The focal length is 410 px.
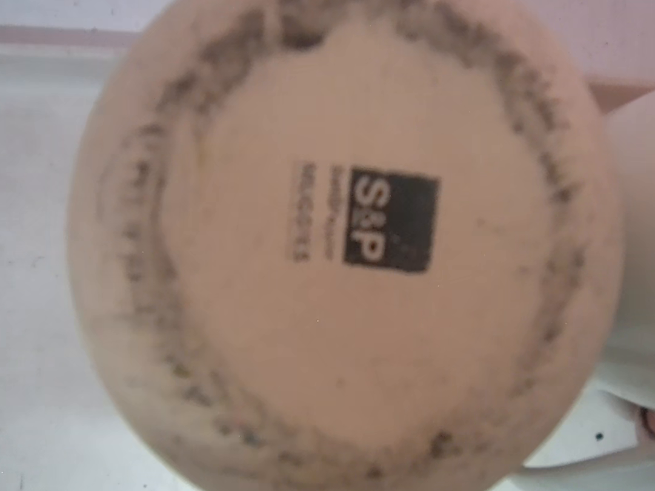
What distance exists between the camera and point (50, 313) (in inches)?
5.26

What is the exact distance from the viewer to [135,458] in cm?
13.2

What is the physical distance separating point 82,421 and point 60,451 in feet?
0.038

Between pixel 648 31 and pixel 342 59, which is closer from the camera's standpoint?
pixel 342 59

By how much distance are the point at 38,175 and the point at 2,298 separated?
3.8 cm

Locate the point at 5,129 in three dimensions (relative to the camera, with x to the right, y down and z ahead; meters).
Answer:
(-0.099, -0.033, 0.136)

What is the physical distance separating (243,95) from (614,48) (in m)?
0.151

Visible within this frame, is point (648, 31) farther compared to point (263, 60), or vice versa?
point (648, 31)

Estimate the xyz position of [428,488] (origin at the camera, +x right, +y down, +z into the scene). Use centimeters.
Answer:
(1.2, 2.7, 4.6)

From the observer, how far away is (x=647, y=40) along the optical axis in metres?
0.143

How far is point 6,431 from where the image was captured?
0.433 ft

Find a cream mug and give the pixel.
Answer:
[346,223]

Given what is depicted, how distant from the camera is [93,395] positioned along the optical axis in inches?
5.23

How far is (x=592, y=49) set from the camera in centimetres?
14.2

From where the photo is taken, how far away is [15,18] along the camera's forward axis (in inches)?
5.50

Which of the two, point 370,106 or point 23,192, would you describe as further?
point 23,192

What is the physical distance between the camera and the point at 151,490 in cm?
13.2

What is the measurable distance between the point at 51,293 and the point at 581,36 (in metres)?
0.195
